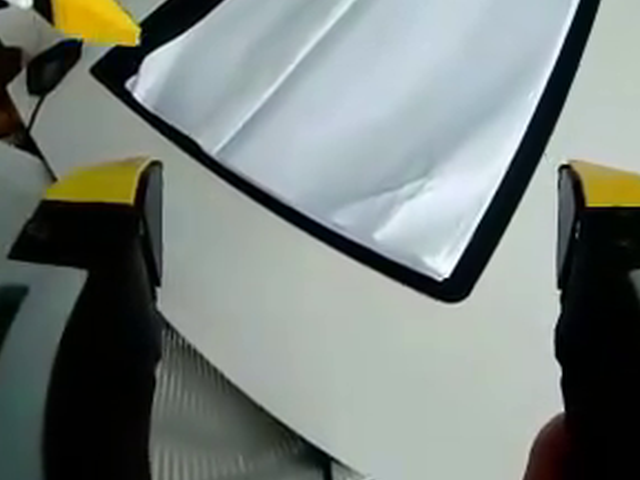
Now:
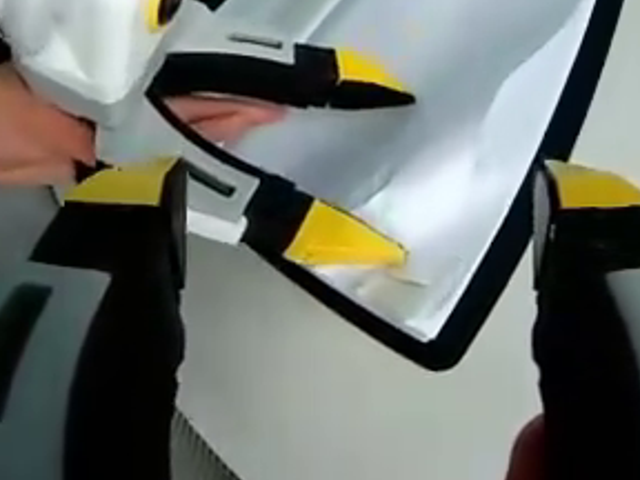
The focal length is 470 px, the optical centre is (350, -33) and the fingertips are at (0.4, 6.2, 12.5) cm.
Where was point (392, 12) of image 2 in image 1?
[396, 23]
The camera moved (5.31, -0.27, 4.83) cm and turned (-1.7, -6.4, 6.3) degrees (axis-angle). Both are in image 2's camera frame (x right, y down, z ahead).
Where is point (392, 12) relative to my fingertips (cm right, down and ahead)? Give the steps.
In image 1: (396, 23)
Lens distortion: small
Corrected for the turn = (396, 23) rotated by (1.7, 6.4, -6.3) degrees = (455, 1)
Shift in x = 455 - 392 = 63 px
Pixels from centre = 455 - 350 = 105 px
Depth = (focal length * move right - pixels from centre * move ahead) / shift = (470 * 5.31 - 105 * 4.83) / 63 = (2495.7 - 507.15) / 63 = 1988.55 / 63 = 31.6 cm
Right of the camera = (x - centre x) * depth / focal length = (392 - 350) * 31.6 / 470 = 2.8 cm
Down from the camera = (y - centre y) * depth / focal length = (12 - (-33)) * 31.6 / 470 = 3.0 cm
From the fingertips = (right, down, depth) - fingertips = (2.8, 3.0, 31.6) - (0.4, 6.2, 12.5) = (2.4, -3.2, 19.1) cm
Would closing now pinch that exact spot? no
